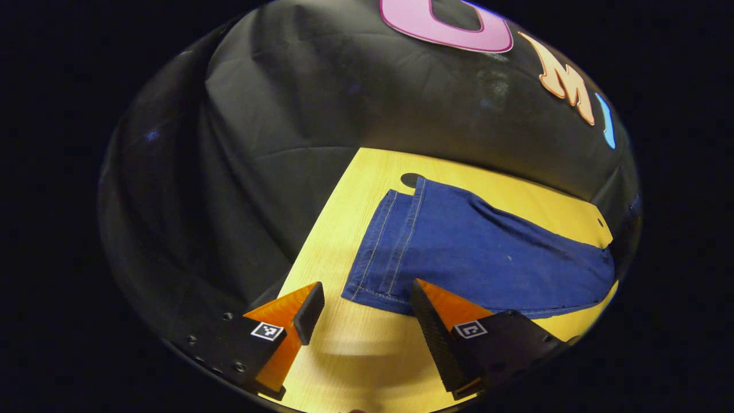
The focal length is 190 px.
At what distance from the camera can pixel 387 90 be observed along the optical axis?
28.5cm

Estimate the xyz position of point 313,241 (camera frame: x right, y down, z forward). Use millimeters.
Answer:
(-58, 40, 195)

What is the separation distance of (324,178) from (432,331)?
1.383 feet

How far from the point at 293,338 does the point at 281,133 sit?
45.2 cm

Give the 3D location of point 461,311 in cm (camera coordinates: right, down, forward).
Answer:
(5.5, 6.7, 8.1)

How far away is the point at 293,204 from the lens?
19.67 inches

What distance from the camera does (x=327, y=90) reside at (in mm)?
300

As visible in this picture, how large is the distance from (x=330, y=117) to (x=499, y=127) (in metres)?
0.37

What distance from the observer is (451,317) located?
0.08m

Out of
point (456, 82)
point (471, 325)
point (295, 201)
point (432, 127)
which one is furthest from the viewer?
point (295, 201)

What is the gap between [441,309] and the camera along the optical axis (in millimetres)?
87

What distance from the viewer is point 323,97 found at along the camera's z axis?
1.027ft

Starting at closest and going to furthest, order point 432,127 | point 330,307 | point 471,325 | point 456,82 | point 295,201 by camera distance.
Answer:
point 471,325 → point 330,307 → point 456,82 → point 432,127 → point 295,201

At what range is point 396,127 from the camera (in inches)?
13.55

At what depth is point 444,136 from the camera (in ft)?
1.10

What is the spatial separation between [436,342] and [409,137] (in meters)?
0.39

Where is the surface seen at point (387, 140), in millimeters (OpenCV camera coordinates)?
(48, -173, 373)

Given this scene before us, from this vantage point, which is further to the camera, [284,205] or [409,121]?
[284,205]

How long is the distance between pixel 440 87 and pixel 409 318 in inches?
15.95

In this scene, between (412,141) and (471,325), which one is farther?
(412,141)

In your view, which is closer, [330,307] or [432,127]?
[330,307]

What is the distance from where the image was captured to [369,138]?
0.38m

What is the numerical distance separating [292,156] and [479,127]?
0.44 metres
